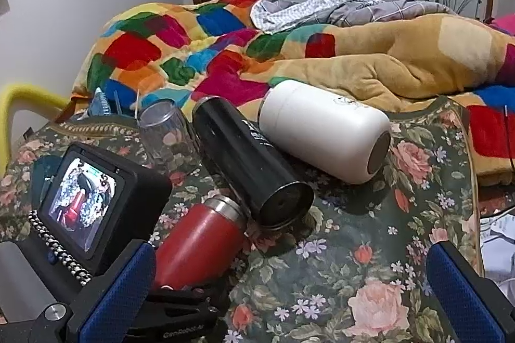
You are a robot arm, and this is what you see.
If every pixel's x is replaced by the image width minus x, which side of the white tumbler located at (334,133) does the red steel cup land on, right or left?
right
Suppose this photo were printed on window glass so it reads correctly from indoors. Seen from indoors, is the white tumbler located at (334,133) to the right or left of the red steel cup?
right
